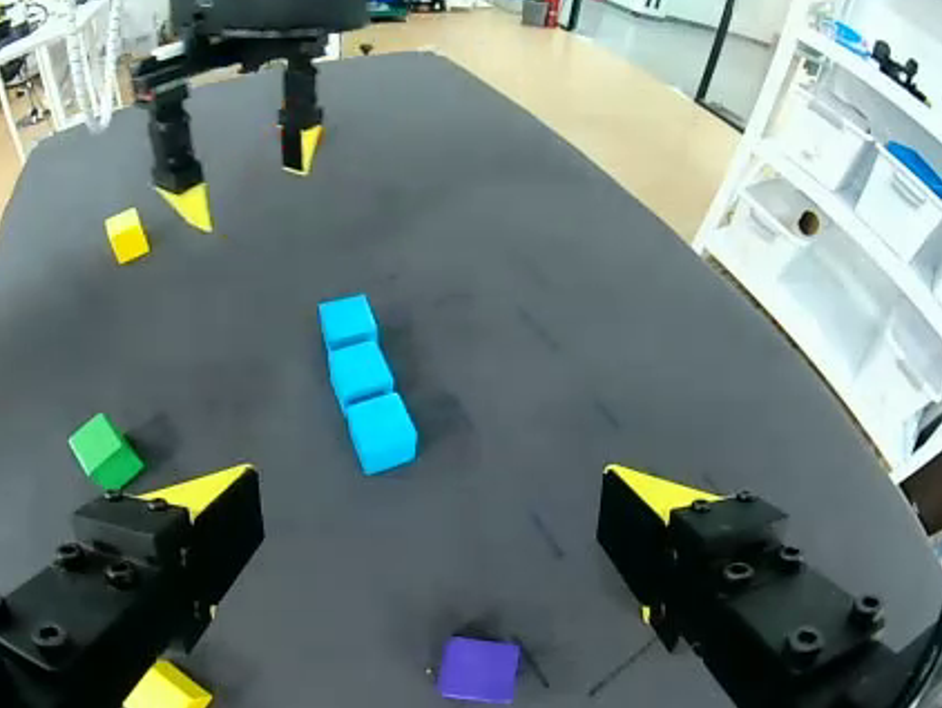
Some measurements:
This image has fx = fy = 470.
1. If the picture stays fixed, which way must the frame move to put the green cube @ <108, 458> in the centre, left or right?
left
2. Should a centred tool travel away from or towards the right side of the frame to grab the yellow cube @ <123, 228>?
away from
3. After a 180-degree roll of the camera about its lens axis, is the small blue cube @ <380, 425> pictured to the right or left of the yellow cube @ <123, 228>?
left
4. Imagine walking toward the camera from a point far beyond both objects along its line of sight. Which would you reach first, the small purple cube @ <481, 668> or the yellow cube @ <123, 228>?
the yellow cube
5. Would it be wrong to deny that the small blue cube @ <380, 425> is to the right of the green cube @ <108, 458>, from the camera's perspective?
yes
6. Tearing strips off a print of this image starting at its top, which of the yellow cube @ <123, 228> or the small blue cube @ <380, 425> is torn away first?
the yellow cube
